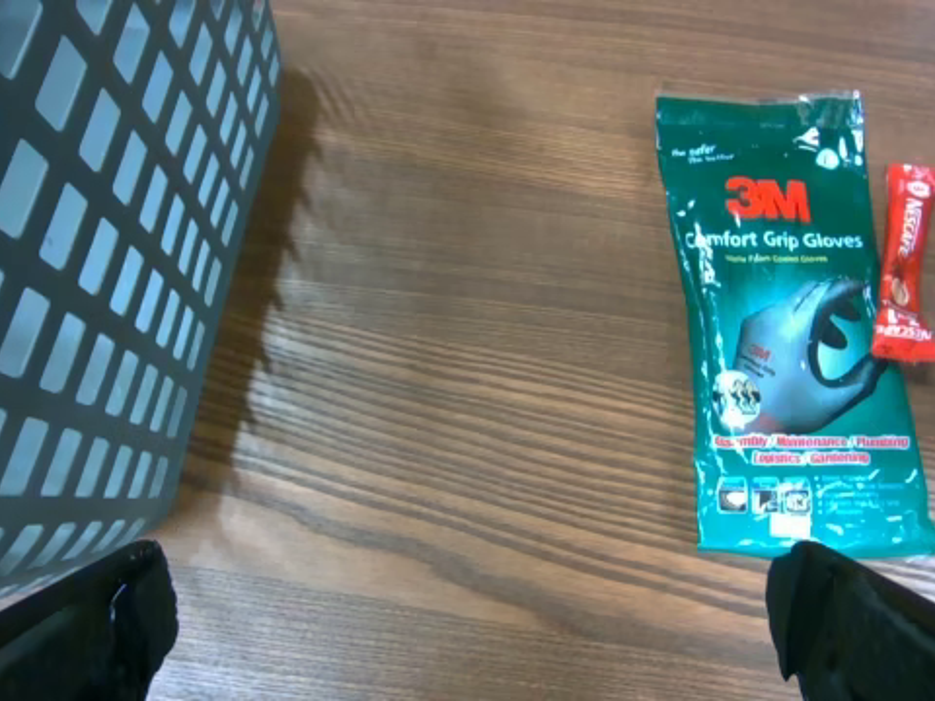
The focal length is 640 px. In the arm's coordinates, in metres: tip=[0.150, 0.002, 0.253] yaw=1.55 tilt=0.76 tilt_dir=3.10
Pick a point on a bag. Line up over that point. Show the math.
Bag: pixel (811, 476)
Going straight down, the gripper lands at: (472, 557)
Error right in the image ≈ 0.186 m
Error up in the image ≈ 0.043 m
Image right, in the arm's axes = (cos(yaw), sin(yaw)) = (cos(1.55), sin(1.55)) = (0.021, 1.000)
Image up, in the arm's axes = (-sin(yaw), cos(yaw)) = (-1.000, 0.021)
Move = error right × image right + error up × image up = 0.186 × (0.021, 1.000) + 0.043 × (-1.000, 0.021) = (-0.039, 0.187) m
Goal = tip + move = (0.150, 0.002) + (-0.039, 0.187) = (0.111, 0.189) m
Length of the move = √((-0.039)² + 0.187²) = 0.191 m
Lined up already (within 0.02 m)? 0.191 ≥ 0.02, so no
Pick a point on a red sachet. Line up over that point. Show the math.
Red sachet: pixel (904, 343)
Going straight down, the gripper lands at: (472, 557)
Error right in the image ≈ 0.249 m
Error up in the image ≈ 0.118 m
Image right, in the arm's axes = (cos(yaw), sin(yaw)) = (cos(1.55), sin(1.55)) = (0.021, 1.000)
Image up, in the arm's axes = (-sin(yaw), cos(yaw)) = (-1.000, 0.021)
Move = error right × image right + error up × image up = 0.249 × (0.021, 1.000) + 0.118 × (-1.000, 0.021) = (-0.113, 0.251) m
Goal = tip + move = (0.150, 0.002) + (-0.113, 0.251) = (0.037, 0.253) m
Length of the move = √((-0.113)² + 0.251²) = 0.275 m
Lined up already (within 0.02 m)? 0.275 ≥ 0.02, so no
